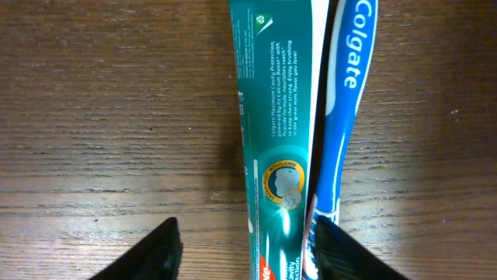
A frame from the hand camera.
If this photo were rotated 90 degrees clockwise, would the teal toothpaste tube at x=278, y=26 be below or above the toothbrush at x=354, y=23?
above
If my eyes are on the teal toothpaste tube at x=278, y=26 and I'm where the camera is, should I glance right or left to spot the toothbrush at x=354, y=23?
right
